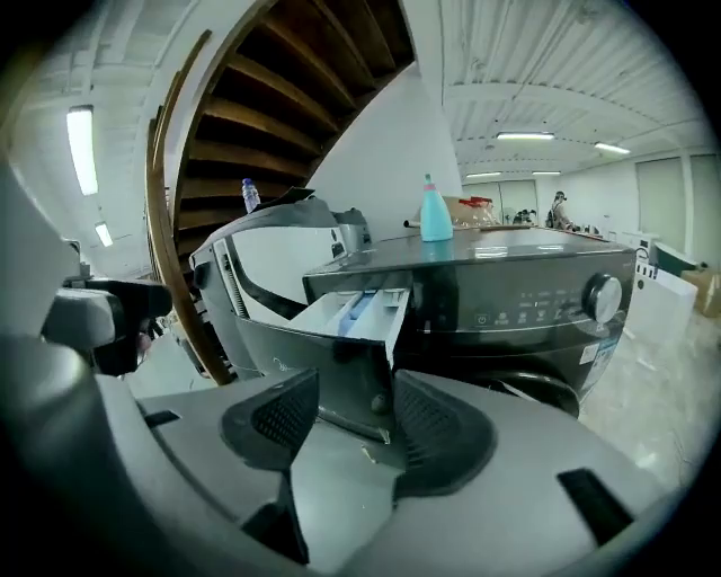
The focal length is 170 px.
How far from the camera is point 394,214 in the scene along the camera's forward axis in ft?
5.213

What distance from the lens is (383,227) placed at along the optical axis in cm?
166.3

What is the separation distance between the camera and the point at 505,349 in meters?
0.182

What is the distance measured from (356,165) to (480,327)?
5.959ft

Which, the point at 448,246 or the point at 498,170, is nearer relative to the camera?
the point at 448,246

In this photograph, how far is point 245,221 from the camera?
514 millimetres

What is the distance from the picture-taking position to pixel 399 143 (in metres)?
1.325

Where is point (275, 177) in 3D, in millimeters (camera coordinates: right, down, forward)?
(-827, -1046, 1385)

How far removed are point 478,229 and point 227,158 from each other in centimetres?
154.0

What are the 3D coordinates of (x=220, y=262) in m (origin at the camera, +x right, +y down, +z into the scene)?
(-0.525, -0.086, 0.526)

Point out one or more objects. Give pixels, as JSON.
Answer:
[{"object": "drawer", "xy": [354, 328]}]

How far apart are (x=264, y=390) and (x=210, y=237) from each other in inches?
31.93

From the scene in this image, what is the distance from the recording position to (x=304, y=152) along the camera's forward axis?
1354mm

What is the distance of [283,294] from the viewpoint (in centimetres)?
53.6

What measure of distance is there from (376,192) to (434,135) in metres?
0.812

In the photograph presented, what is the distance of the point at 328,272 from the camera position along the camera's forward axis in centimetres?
28.6

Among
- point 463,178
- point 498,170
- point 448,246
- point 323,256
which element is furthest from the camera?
point 463,178

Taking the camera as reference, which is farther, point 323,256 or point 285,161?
point 285,161
